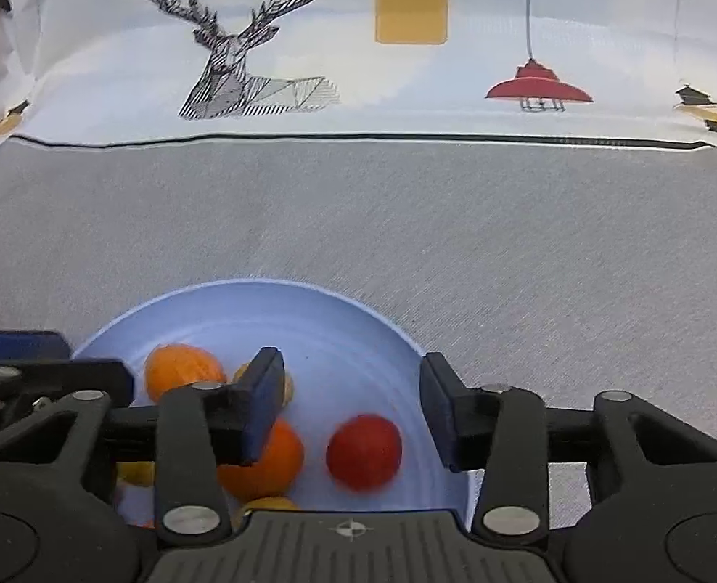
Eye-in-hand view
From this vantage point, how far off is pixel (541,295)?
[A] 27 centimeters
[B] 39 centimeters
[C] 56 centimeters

[A]

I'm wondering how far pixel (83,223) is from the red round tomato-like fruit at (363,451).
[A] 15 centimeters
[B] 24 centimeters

[B]

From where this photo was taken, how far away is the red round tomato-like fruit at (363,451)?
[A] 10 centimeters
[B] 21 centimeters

[B]

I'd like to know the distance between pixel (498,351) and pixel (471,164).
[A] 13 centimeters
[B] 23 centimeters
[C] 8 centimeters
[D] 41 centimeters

[A]

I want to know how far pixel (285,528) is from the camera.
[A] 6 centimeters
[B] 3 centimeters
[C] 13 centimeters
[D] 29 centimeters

[A]

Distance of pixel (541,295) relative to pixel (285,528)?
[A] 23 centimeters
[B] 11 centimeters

[A]

